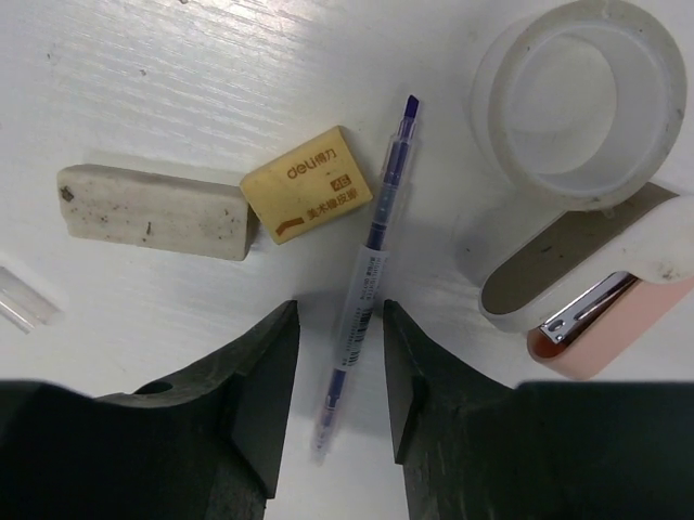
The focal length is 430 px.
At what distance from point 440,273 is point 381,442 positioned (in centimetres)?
8.1

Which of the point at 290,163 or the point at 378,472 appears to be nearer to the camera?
the point at 290,163

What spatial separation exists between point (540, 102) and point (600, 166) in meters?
0.03

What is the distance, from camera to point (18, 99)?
11.8 cm

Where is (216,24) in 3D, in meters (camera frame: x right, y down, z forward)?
(-0.037, -0.062, 0.112)

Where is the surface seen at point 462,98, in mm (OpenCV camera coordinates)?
(30, -45, 121)

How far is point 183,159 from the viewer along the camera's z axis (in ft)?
0.41

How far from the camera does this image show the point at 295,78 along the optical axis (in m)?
0.12

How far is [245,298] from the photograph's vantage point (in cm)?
14.7

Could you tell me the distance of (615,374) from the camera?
0.16m

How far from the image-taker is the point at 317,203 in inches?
4.77

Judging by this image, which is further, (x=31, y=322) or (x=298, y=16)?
(x=31, y=322)

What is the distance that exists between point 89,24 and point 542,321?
0.487 ft

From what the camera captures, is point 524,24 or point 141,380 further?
point 141,380

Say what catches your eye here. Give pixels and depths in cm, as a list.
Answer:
- yellow eraser (307,198): 12.0 cm
- slim grey pen (383,223): 13.4 cm

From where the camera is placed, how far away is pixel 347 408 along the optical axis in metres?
0.17

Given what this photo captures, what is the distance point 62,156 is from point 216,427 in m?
0.10

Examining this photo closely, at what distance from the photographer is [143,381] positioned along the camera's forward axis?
0.16 meters
